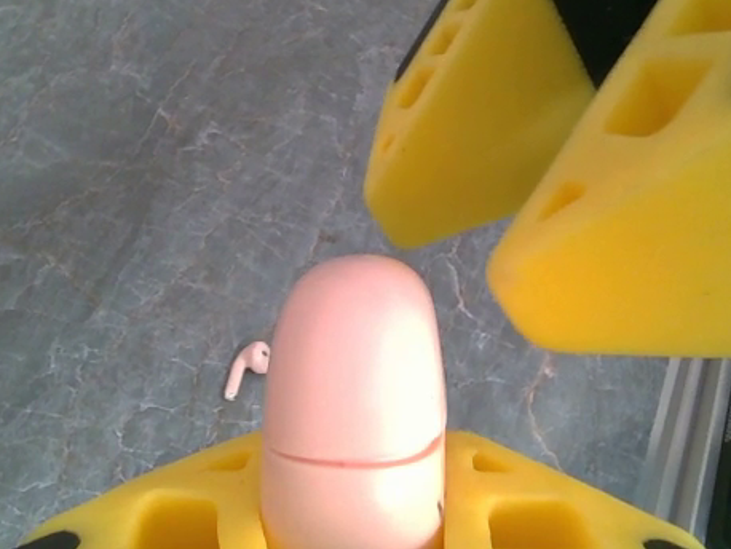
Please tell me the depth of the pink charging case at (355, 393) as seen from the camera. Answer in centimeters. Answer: Roughly 6.4 cm from the viewpoint.
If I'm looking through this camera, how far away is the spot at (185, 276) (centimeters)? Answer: Close to 32.9 cm.
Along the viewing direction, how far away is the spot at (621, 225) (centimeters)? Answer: 6.7 cm from the camera.
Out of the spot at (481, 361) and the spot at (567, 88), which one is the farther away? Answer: The more distant is the spot at (481, 361).
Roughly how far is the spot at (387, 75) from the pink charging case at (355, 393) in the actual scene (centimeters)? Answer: approx 45.7 cm
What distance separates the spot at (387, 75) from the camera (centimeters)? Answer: I'd estimate 48.9 cm.
